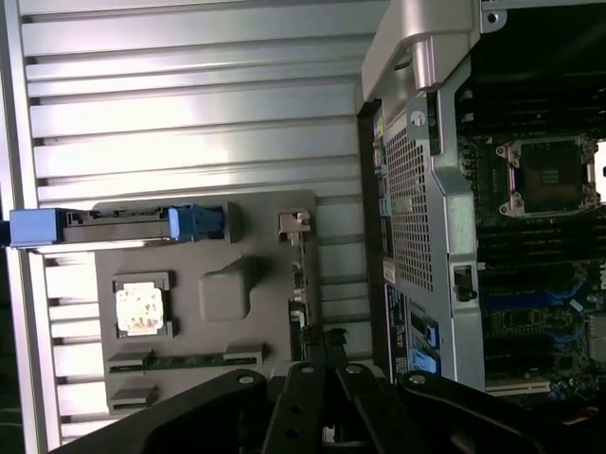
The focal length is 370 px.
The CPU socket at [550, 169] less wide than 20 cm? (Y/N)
Y.
